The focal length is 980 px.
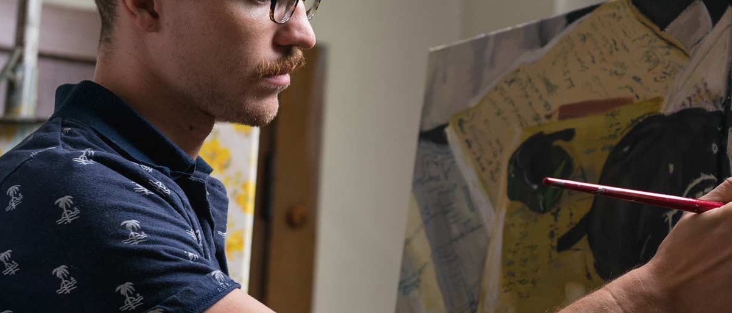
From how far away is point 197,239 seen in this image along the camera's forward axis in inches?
37.2

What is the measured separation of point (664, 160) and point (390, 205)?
182cm

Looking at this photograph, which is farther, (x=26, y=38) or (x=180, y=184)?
(x=26, y=38)

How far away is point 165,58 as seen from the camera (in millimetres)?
1020

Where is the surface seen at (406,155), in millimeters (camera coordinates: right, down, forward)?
(123, -3, 2933)

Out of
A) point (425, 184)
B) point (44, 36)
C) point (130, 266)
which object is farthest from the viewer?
point (44, 36)

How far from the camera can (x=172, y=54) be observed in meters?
1.01

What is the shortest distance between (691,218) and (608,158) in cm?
36

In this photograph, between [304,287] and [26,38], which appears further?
[304,287]

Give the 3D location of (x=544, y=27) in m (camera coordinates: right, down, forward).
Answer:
(0.25, -0.18, 1.36)

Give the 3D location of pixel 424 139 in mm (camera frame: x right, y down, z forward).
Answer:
(96, -28, 1607)

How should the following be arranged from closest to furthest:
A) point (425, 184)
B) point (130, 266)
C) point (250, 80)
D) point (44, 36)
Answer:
1. point (130, 266)
2. point (250, 80)
3. point (425, 184)
4. point (44, 36)

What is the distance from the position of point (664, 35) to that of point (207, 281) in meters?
0.62

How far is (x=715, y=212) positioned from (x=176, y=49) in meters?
0.55

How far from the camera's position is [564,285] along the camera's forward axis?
1252 millimetres

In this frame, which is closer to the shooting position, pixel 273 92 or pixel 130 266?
pixel 130 266

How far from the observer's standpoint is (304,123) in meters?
2.81

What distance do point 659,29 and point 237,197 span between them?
78 cm

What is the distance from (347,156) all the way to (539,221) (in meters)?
1.58

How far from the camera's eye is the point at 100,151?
91 centimetres

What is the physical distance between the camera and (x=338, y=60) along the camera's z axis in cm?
286

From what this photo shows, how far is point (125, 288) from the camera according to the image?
817mm

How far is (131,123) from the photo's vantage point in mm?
999
